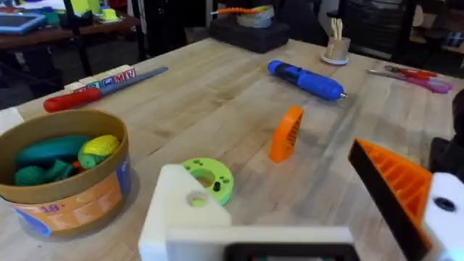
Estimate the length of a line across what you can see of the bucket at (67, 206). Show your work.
Actual span ≈ 15.3 cm
Edges: (65, 112), (65, 236)
Apparent span = 236 − 112 = 124 px
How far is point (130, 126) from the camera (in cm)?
48.8
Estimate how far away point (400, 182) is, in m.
0.126
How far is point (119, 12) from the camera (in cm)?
159.7
